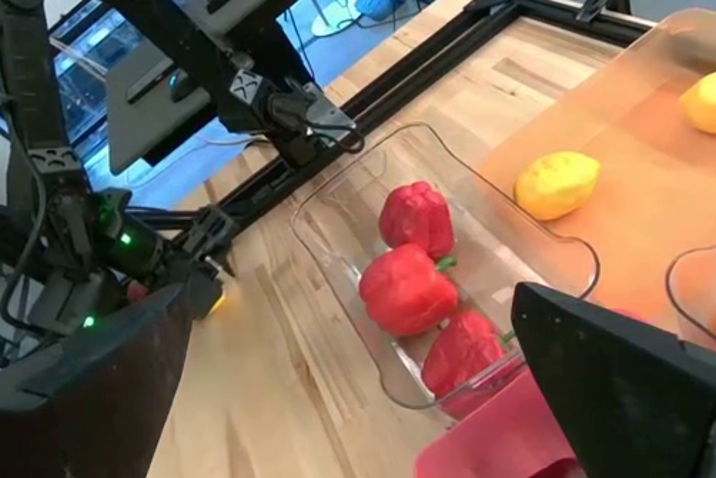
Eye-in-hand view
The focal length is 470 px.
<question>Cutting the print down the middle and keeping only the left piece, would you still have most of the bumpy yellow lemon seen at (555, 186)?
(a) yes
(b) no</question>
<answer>b</answer>
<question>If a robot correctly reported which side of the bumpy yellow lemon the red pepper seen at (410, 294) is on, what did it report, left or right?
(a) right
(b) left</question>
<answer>b</answer>
